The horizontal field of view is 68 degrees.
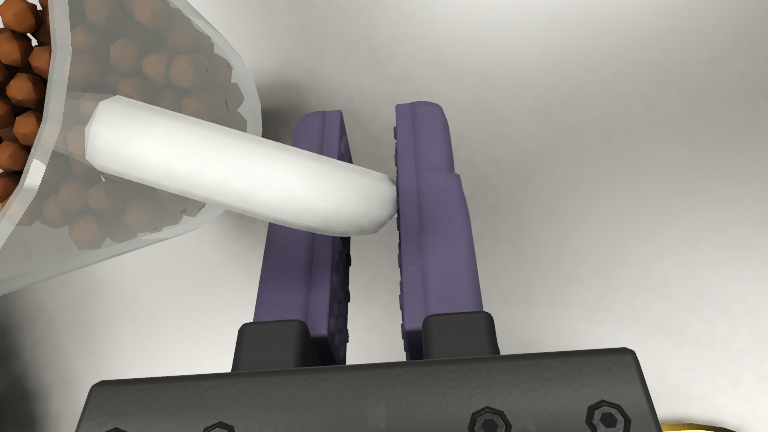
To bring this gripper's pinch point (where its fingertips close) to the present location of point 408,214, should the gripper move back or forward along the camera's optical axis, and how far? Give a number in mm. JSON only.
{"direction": "back", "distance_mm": 28}

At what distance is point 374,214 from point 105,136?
0.04 metres

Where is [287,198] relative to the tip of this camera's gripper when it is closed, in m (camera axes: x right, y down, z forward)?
(-0.010, 0.016, -0.053)

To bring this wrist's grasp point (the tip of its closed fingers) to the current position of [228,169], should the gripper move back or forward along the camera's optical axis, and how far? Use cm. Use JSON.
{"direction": "back", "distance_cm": 5.4}

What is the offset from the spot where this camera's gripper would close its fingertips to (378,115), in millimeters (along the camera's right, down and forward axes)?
(0, -18, 78)

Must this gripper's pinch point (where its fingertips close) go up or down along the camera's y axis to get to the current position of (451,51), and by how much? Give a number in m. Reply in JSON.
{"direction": "up", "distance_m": 0.040}

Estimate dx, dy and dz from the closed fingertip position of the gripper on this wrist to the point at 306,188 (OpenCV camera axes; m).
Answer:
(-0.008, 0.015, -0.053)

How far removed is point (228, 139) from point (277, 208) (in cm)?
1.1

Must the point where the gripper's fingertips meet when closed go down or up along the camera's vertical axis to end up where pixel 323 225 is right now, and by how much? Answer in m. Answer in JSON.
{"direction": "down", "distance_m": 0.020}

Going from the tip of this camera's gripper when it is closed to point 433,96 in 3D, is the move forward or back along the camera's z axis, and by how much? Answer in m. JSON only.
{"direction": "forward", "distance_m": 0.077}

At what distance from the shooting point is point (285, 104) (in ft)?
0.69

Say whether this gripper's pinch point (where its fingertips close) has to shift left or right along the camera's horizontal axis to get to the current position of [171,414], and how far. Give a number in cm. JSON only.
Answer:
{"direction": "left", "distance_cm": 2.3}

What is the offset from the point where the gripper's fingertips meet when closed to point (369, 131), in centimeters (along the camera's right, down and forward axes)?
(-0.3, -1.2, 7.8)

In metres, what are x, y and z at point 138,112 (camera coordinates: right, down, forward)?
(-0.033, -0.014, 0.077)

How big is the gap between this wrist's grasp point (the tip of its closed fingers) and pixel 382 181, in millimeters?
42

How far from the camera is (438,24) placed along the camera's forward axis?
0.672 ft

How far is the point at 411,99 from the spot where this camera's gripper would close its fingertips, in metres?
0.08

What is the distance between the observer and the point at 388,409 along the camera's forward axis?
67 mm

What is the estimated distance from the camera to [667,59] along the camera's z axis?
0.657ft
